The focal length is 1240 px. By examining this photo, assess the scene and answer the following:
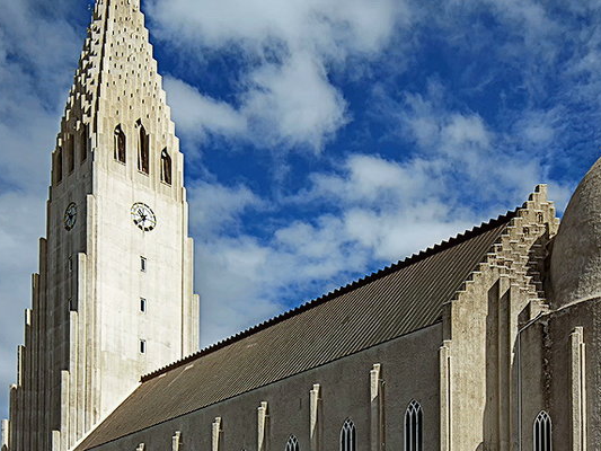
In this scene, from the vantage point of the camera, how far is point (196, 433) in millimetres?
64806

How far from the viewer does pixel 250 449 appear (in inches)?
2332

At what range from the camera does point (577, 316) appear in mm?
43826

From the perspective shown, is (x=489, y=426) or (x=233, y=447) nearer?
(x=489, y=426)

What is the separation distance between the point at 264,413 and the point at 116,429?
21.8 m

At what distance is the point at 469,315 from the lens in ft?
153

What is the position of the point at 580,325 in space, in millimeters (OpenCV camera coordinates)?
(9946, 3545, 43620)

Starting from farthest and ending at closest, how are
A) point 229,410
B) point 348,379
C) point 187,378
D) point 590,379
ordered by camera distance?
1. point 187,378
2. point 229,410
3. point 348,379
4. point 590,379

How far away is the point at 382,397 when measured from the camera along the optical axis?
162 ft

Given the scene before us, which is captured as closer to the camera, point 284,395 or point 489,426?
point 489,426

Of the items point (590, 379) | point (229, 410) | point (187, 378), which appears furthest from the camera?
point (187, 378)

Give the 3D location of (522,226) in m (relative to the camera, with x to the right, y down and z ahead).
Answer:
(8.75, 0.02, 48.64)

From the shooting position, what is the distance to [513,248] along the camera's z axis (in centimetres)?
4791

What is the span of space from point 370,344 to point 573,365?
1074 centimetres

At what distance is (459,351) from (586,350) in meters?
5.11

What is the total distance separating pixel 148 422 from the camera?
72.2m

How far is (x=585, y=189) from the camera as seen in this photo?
46.7 m

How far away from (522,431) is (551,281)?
241 inches

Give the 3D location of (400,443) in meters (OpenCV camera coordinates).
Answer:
(3.90, 8.50, 47.91)

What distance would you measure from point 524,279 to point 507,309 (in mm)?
1896

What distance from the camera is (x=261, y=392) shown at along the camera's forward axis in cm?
5900

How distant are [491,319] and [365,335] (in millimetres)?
7394
